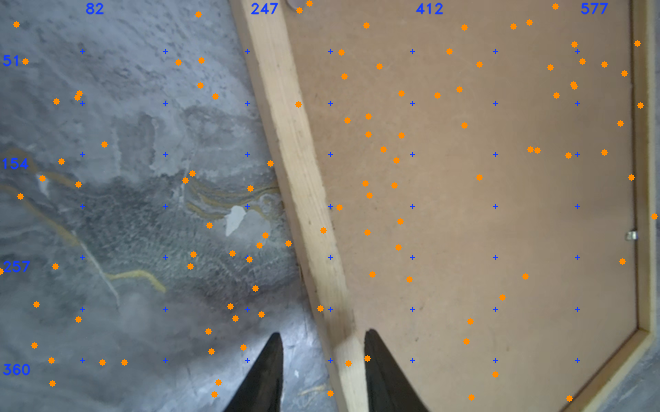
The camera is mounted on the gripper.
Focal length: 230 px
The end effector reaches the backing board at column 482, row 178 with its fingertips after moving 10 centimeters to the right, 4 centimeters up and 7 centimeters forward.
